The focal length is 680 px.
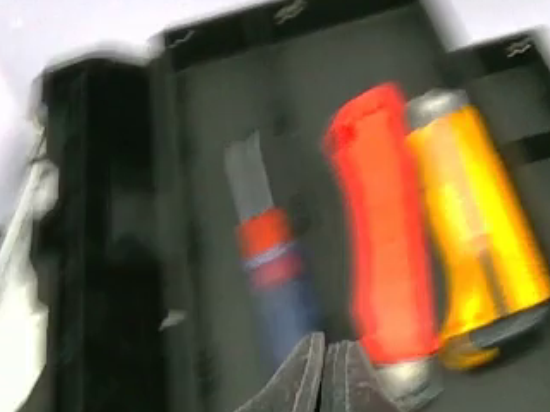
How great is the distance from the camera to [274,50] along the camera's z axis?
452mm

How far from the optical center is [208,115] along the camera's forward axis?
42.4 centimetres

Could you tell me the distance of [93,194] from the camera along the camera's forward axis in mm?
439

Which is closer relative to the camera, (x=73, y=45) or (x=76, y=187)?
(x=76, y=187)

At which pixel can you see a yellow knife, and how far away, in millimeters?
(476,239), 303 millimeters

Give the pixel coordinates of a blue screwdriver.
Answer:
[274,256]

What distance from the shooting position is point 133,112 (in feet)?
1.625

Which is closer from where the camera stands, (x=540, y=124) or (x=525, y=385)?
(x=525, y=385)

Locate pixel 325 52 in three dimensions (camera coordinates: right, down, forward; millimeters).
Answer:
(34, -98, 441)

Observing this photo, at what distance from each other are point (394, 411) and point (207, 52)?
15.20 inches

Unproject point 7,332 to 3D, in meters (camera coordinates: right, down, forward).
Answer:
(-0.213, 0.103, 0.563)

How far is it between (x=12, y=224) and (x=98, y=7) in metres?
0.215

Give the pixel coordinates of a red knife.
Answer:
[382,239]

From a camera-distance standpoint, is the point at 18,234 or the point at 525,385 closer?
the point at 525,385

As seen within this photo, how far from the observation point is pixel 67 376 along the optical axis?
361 millimetres

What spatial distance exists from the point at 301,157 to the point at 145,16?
0.321 metres

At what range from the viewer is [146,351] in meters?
0.400

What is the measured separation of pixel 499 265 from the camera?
0.969 ft

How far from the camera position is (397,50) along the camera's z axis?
0.426 m

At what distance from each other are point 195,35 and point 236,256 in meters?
0.169
